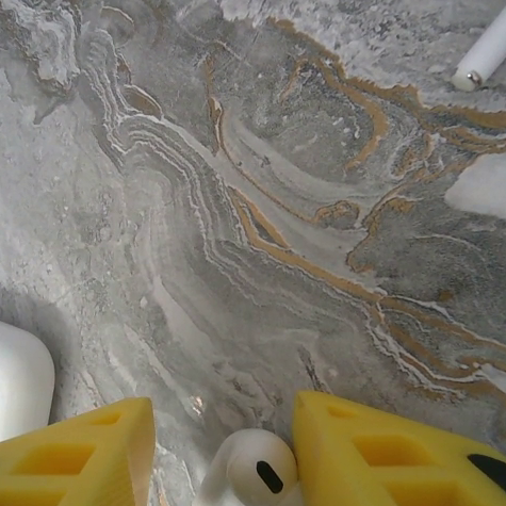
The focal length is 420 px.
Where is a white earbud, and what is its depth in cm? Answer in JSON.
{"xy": [251, 471], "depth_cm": 8.4}
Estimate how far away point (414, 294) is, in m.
0.087
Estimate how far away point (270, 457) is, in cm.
8.6
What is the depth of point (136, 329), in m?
0.116
